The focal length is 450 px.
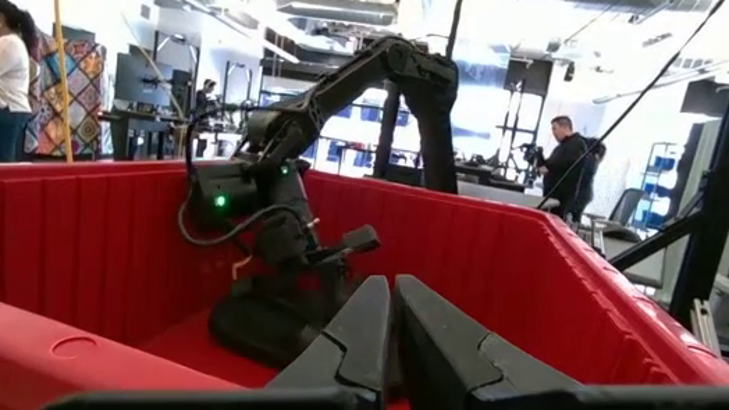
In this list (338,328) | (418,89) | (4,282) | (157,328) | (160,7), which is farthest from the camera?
(160,7)

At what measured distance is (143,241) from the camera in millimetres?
439

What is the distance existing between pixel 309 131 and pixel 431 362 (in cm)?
46.8

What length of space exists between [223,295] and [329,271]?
154mm

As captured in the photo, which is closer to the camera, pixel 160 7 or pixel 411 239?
pixel 411 239

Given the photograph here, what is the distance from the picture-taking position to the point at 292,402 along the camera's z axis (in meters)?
0.04

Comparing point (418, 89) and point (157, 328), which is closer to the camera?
point (157, 328)

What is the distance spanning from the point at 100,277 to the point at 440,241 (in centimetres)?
36.1

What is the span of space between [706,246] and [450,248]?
0.46 metres

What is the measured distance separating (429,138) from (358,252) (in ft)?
0.86

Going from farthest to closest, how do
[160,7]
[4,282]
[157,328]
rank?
1. [160,7]
2. [157,328]
3. [4,282]

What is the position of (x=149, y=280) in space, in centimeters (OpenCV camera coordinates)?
(-21.9, 7.7, 44.7)

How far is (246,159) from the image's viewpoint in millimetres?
519

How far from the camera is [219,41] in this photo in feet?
19.38

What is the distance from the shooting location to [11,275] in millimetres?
305

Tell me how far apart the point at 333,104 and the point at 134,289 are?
30.3 cm

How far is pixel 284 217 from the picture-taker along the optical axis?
0.48m

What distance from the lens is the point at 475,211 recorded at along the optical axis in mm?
527

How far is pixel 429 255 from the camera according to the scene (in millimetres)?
551

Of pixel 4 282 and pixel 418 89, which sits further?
pixel 418 89

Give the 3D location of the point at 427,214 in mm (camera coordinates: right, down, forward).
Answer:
(77, 12, 555)

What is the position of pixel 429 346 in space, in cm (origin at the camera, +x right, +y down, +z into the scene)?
(1.1, 2.4, 7.6)

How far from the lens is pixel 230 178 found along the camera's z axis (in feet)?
1.64
